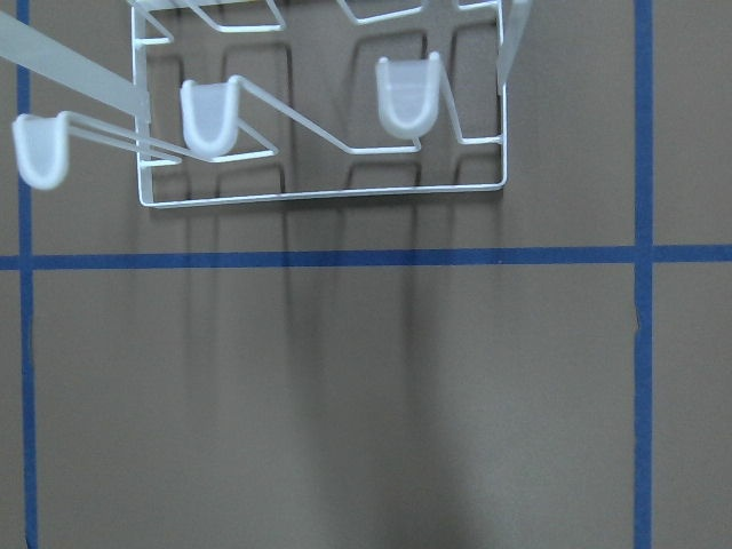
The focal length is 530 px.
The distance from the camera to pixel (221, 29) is 13.2 inches.
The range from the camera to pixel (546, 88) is 12.3 inches.
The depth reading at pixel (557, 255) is 12.4 inches.
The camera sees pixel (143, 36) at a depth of 13.6 inches.
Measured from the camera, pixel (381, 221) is 12.9 inches away.
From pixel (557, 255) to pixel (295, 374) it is 7.0 inches.
